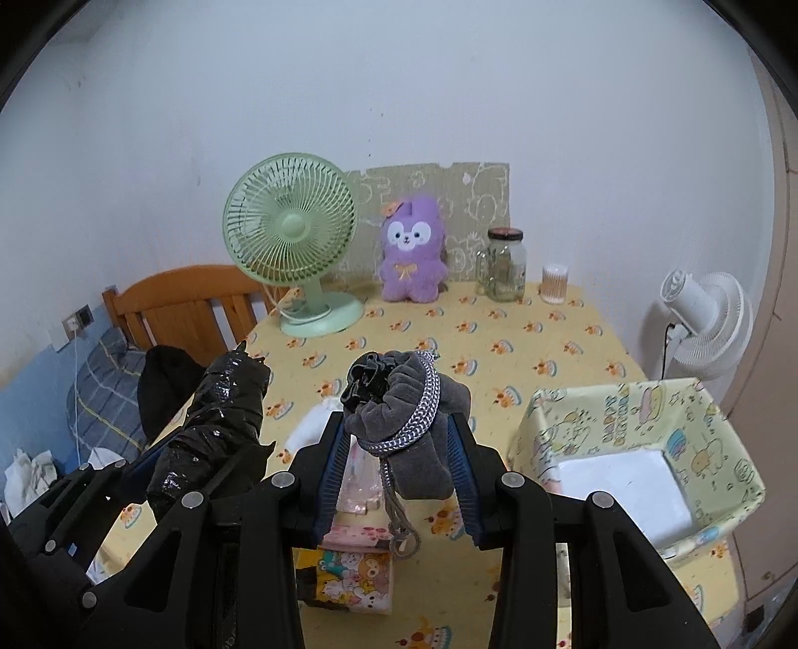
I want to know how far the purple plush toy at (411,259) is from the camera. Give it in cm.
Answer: 58.9 centimetres
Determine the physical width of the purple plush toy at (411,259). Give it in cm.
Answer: 12.5 centimetres
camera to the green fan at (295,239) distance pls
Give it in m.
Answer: 0.418 metres
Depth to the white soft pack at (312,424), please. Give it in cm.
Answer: 30.5 centimetres
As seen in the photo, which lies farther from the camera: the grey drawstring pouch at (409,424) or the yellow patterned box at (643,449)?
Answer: The yellow patterned box
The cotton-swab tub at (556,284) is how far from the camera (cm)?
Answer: 54.9 centimetres
